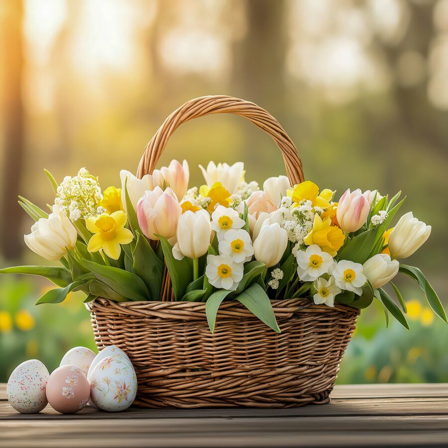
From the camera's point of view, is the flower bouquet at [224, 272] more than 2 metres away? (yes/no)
No.
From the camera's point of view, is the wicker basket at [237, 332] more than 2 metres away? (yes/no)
No.
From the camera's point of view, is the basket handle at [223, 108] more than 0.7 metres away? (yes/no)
Yes.
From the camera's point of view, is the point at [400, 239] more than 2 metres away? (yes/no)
No.
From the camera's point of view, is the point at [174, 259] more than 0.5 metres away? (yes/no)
Yes.
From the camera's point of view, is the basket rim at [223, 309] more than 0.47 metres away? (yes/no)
Yes.
